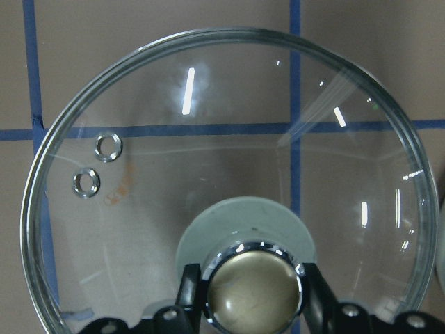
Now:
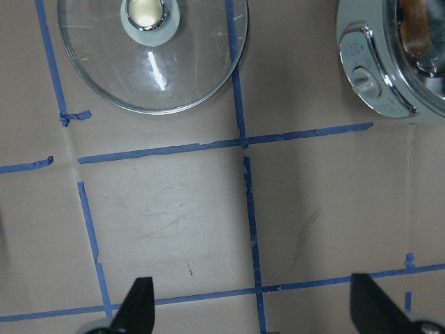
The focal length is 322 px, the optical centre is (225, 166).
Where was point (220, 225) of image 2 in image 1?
out of view
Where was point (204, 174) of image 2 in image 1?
out of view
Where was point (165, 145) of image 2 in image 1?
out of view
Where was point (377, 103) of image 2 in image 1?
out of view
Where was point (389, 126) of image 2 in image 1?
out of view
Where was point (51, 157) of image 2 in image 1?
out of view
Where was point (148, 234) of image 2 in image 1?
out of view
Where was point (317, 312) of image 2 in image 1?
out of view
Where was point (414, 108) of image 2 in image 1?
out of view
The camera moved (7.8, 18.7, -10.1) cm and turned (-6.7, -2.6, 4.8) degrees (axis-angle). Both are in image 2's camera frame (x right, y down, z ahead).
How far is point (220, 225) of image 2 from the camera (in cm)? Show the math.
Match in image 1: out of view, so can't triangulate
Depth ~ 48.3 cm
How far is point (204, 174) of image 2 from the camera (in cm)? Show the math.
Match in image 1: out of view, so can't triangulate
Depth ~ 46.4 cm
